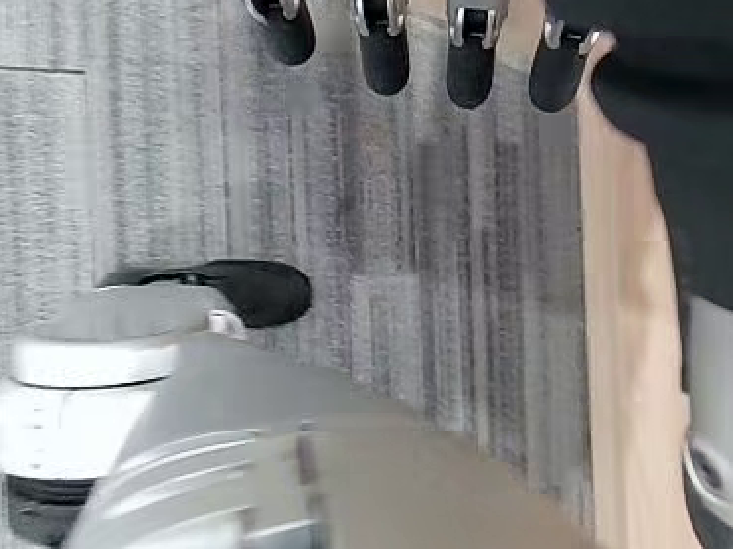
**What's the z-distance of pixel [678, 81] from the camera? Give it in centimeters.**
Roughly 6.4 centimeters.

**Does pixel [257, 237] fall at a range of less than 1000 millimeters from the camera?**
yep

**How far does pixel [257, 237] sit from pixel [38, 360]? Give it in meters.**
Around 0.364 meters, point to point.

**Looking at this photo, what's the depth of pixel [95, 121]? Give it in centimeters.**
It's roughly 60.2 centimeters from the lens.

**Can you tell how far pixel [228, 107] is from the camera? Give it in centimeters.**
About 62.5 centimeters.

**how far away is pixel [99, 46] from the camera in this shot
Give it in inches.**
Close to 23.6 inches.

